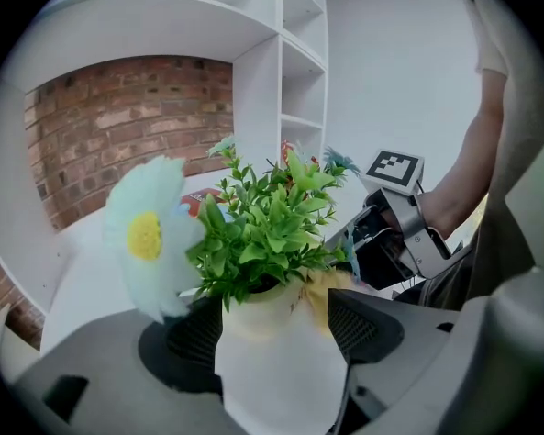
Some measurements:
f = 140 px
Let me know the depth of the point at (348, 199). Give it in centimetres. 46.4 centimeters.
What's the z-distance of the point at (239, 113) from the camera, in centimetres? 43.0 centimeters.
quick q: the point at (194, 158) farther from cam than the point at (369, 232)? Yes.
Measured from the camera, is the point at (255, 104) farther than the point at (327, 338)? Yes.
